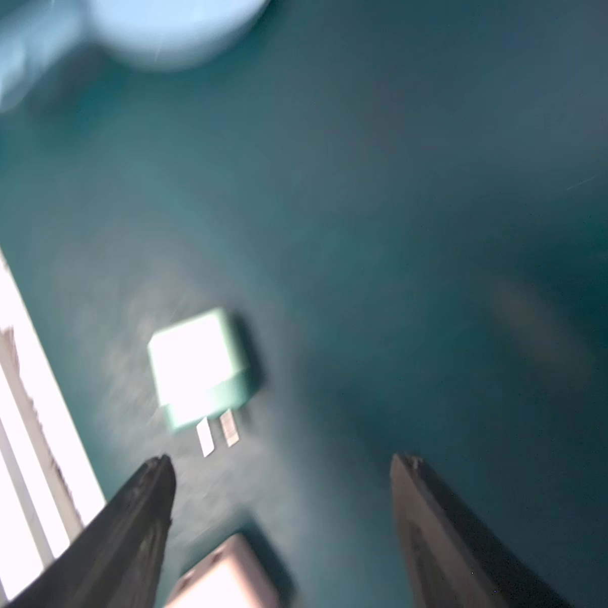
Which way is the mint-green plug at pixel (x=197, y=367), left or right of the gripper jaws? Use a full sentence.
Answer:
To bring the tool in line with the mint-green plug at pixel (x=197, y=367), nudge it left.
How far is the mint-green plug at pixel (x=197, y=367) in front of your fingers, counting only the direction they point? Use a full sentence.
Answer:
The forward offset of the mint-green plug at pixel (x=197, y=367) from the gripper's fingertips along the approach axis is 7.9 centimetres.
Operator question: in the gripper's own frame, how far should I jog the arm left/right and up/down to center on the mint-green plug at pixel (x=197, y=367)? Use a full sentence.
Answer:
To line the gripper up with the mint-green plug at pixel (x=197, y=367) in its own frame, it should move 4.4 centimetres to the left and 2.1 centimetres down.
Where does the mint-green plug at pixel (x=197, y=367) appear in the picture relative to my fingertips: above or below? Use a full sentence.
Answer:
The mint-green plug at pixel (x=197, y=367) appears above the fingertips in the picture.
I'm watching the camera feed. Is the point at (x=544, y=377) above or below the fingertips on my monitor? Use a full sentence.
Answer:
In the picture, the point at (x=544, y=377) is above the fingertips.
